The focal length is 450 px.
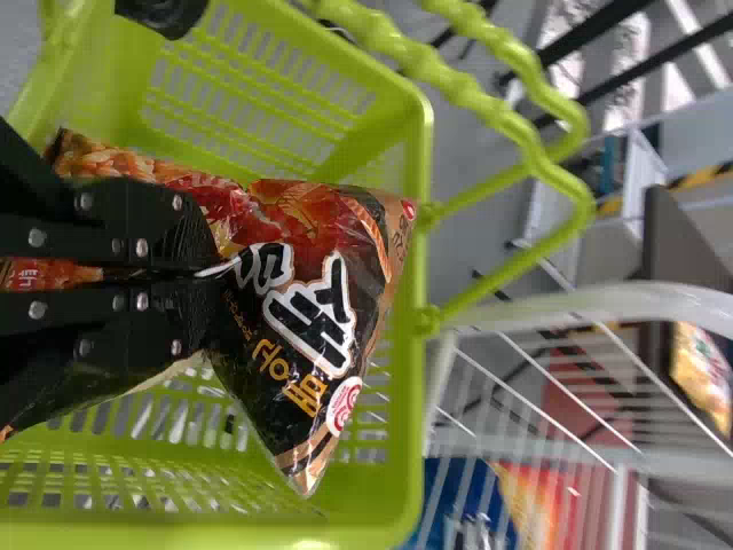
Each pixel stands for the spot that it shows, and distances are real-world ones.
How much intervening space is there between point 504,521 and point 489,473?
0.038 metres

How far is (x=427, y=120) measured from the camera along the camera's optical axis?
36.2 cm

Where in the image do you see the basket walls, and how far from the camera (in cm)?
[402, 458], 26.8 cm

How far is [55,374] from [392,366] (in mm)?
212

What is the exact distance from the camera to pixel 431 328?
27.8cm

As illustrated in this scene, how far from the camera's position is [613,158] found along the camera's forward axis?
237.1 centimetres

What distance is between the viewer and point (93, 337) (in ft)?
0.376

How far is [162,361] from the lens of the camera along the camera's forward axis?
146 mm

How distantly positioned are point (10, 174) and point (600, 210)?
97.03 inches

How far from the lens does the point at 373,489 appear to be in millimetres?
275

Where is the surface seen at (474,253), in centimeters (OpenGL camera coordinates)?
(42.0, 7.6, -184.2)

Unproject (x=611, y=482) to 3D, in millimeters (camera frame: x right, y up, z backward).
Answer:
(225, -199, -421)

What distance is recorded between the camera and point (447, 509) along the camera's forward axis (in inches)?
15.21

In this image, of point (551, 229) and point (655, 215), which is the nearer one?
point (655, 215)

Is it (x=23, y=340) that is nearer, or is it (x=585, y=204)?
(x=23, y=340)

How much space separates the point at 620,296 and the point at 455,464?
23.9 centimetres

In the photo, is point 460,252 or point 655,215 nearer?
point 655,215

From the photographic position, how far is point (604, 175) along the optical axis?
2341mm
